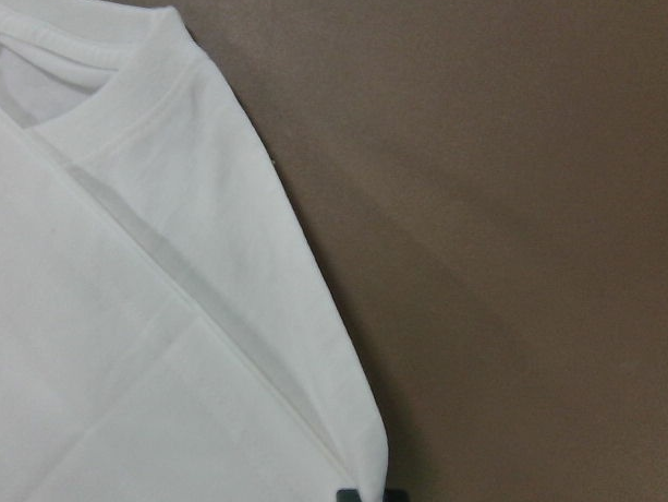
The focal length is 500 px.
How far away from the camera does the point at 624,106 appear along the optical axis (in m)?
0.176

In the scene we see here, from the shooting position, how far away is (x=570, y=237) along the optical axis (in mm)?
176

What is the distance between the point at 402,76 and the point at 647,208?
3.84 inches

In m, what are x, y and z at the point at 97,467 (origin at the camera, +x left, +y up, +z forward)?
(0.093, -0.085, 0.197)

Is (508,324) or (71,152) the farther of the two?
(71,152)

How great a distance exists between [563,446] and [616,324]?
0.045 metres

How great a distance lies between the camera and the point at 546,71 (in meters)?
0.181

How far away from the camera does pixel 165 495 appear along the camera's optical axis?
19.0 cm

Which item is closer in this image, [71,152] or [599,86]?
[599,86]

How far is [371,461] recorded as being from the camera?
0.154 metres

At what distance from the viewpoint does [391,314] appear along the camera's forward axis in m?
0.184

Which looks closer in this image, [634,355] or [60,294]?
[634,355]

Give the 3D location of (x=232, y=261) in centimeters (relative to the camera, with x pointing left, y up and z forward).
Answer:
(3.9, -0.4, 19.3)

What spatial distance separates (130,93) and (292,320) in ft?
0.375

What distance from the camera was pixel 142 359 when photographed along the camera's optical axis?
197 mm

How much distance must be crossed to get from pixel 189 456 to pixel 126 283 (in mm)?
71

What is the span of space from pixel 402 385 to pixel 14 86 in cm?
20.3

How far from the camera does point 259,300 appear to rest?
190 millimetres

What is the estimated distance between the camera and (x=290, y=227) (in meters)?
0.187

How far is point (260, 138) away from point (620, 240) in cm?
13.5

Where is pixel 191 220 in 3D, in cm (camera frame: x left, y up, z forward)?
(5.6, 1.2, 19.7)
